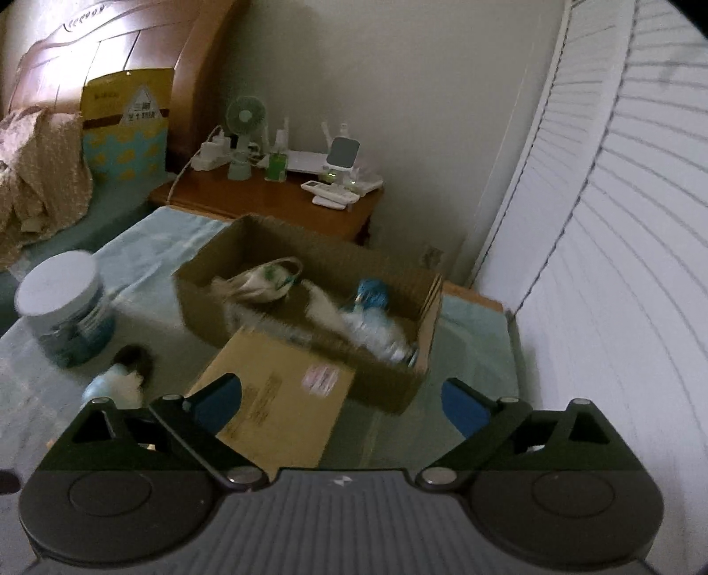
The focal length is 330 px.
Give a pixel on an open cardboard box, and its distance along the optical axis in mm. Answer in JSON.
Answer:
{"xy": [305, 248], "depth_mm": 353}

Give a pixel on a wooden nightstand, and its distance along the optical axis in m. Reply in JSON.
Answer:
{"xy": [270, 199], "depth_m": 0.684}

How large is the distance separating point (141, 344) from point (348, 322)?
0.204 meters

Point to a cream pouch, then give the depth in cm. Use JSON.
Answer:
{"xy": [261, 283], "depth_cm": 29.0}

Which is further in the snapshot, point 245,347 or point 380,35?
point 380,35

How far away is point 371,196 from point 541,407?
66.6cm

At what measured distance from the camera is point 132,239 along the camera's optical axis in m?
0.400

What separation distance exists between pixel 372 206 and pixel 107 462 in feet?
2.576

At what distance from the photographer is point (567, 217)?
340 mm

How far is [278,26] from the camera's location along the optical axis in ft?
2.210

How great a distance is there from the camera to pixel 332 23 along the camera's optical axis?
0.649 metres

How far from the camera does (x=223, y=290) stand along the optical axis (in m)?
0.294

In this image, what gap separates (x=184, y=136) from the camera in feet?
2.399

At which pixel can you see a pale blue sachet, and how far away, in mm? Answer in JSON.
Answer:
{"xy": [376, 327], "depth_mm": 302}

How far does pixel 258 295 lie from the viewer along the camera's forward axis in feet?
0.943

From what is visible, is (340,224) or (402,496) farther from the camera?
(340,224)

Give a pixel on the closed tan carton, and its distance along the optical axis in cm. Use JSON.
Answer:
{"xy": [275, 407], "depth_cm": 19.4}

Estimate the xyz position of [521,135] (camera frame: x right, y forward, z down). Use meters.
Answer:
(0.460, 0.681, -0.433)

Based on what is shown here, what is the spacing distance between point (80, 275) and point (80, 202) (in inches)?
21.30

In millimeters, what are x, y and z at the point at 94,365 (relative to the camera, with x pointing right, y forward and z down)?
(-234, 244, 59)

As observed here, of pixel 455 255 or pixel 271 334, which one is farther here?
pixel 455 255

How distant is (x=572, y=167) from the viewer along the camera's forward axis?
401 mm
